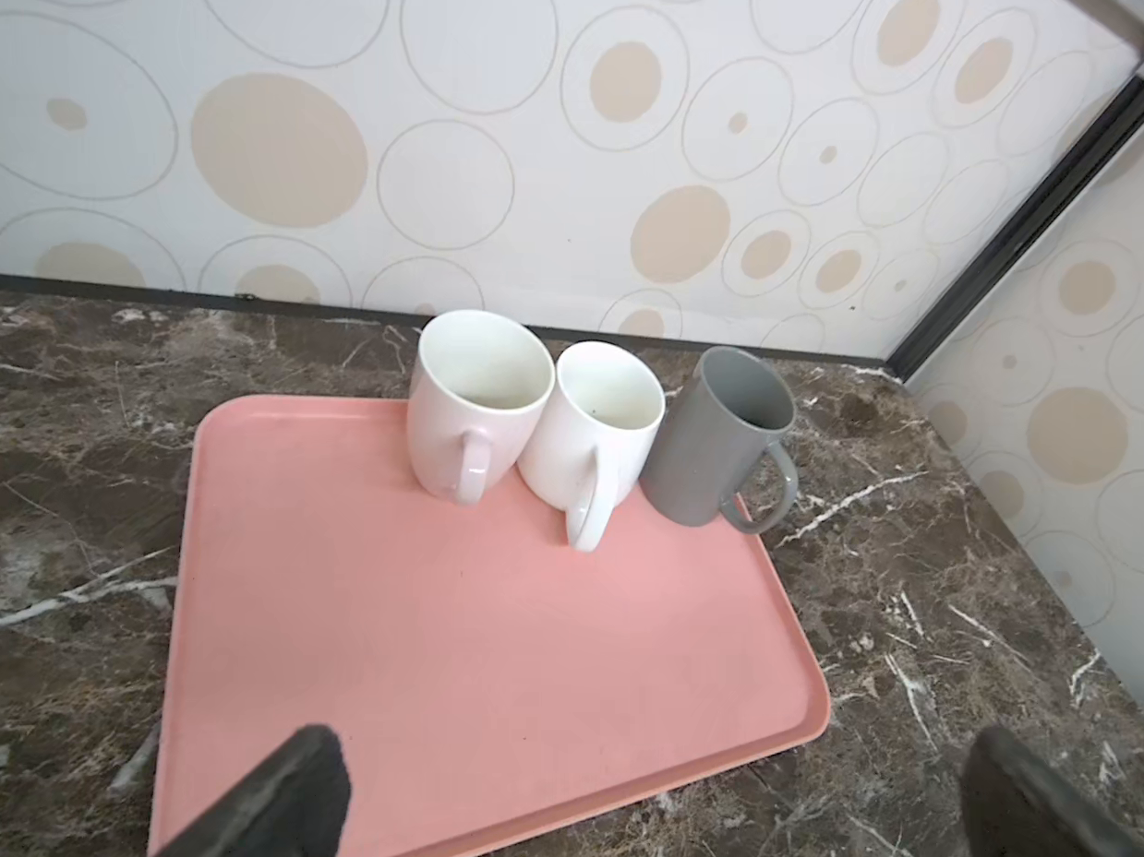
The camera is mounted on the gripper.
The estimated depth of the pink tray from the camera is 363 millimetres.
Looking through the camera, the gray mug is about 418 millimetres away.
The estimated distance from the pink tray seen at (x=533, y=682) to the gray mug seen at (x=729, y=417) is 197 millimetres.
To grasp the gray mug, the gripper must open about 100 millimetres.
